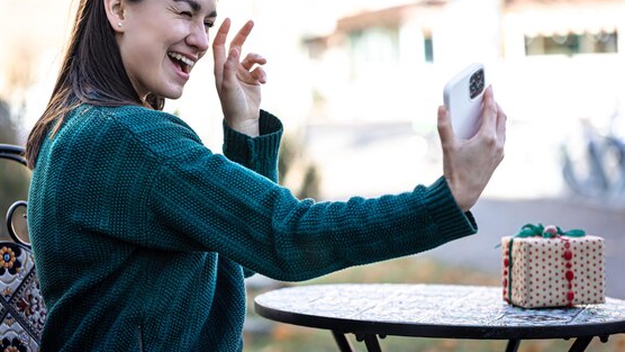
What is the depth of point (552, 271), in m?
2.719
